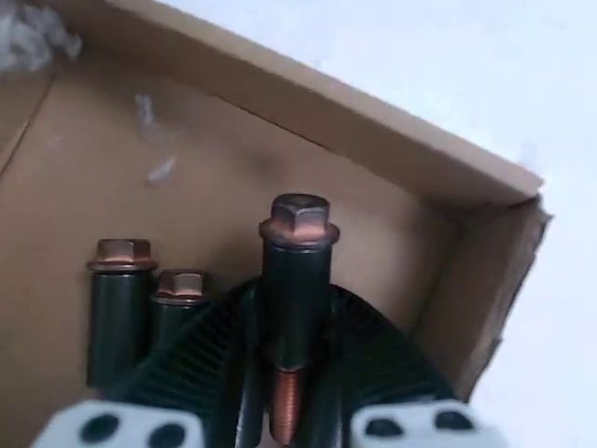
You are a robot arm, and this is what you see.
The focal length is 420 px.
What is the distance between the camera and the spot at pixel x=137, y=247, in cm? 13.3 centimetres
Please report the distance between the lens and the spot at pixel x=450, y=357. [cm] 10.6 centimetres
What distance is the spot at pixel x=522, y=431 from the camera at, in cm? 13.3 centimetres
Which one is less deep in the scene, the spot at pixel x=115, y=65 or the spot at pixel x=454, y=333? the spot at pixel x=454, y=333
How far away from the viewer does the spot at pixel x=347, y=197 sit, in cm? 14.0 centimetres
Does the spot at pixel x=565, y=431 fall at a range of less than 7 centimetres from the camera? no
